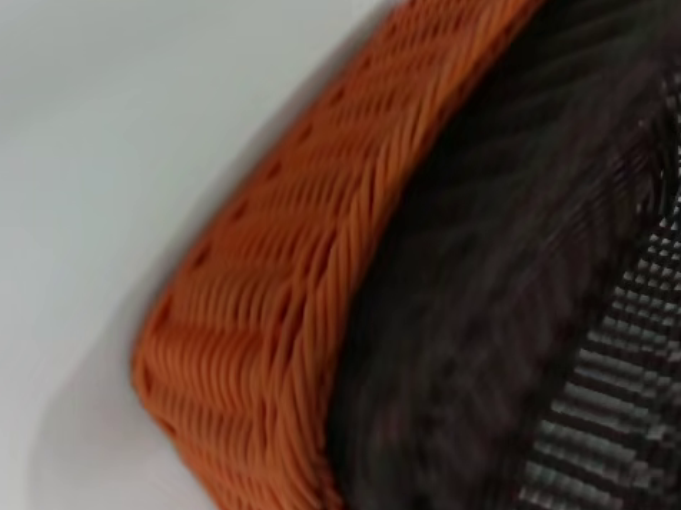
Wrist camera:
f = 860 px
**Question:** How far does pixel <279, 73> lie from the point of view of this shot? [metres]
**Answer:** 0.331 metres, roughly.

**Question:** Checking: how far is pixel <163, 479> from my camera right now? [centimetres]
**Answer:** Pixel <163, 479> sits about 31.6 centimetres away.

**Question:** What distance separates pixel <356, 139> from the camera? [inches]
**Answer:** Depth: 11.2 inches.

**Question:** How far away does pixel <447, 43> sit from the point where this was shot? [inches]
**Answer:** Close to 12.0 inches.

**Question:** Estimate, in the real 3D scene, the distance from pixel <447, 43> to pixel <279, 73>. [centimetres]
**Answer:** Just about 6.7 centimetres.

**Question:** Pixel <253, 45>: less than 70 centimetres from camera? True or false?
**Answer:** true

